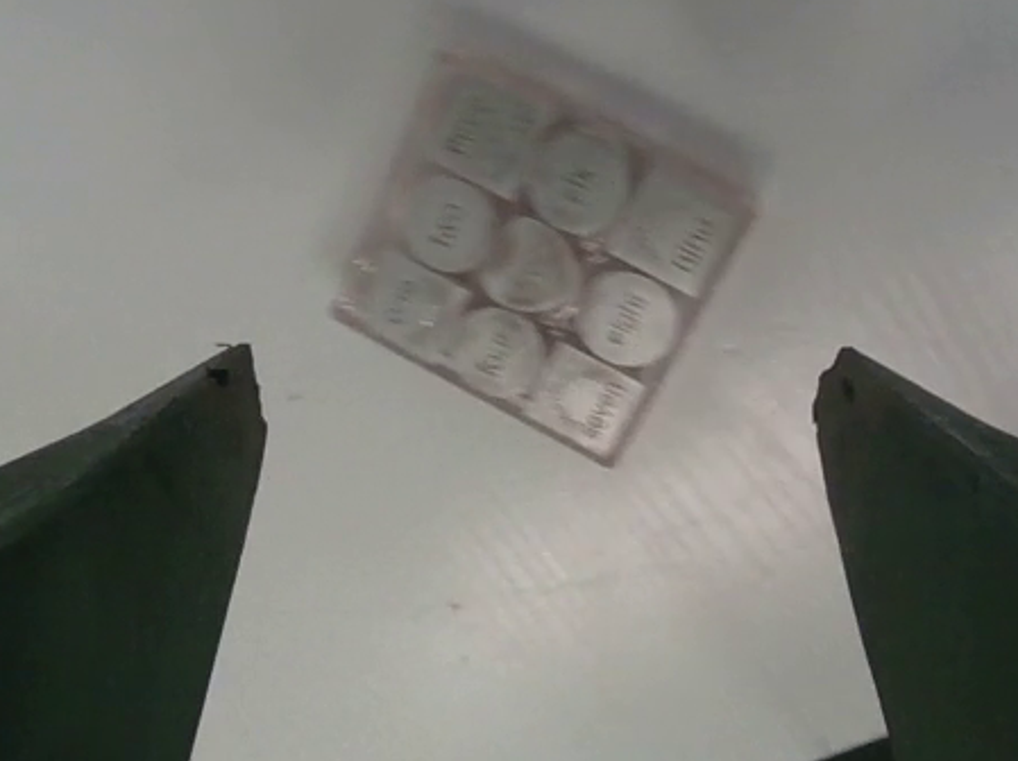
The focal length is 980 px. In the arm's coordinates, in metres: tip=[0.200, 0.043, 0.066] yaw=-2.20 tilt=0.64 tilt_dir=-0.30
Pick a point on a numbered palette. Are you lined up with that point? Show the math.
Numbered palette: at (552, 236)
Going straight down, the gripper lands at: (602, 266)
Gap right in the image ≈ -0.011 m
Gap up in the image ≈ 0.006 m
Image right, in the arm's axes = (cos(yaw), sin(yaw)) = (cos(-2.20), sin(-2.20)) = (-0.589, -0.808)
Image up, in the arm's axes = (-sin(yaw), cos(yaw)) = (0.808, -0.589)
Move = gap right × image right + gap up × image up = -0.011 × (-0.589, -0.808) + 0.006 × (0.808, -0.589) = (0.011, 0.005) m
New position = tip + move = (0.200, 0.043) + (0.011, 0.005) = (0.211, 0.048) m
Length of the move = √(0.011² + 0.005²) = 0.012 m
Lined up (within 0.02 m)? 0.012 < 0.02, so yes
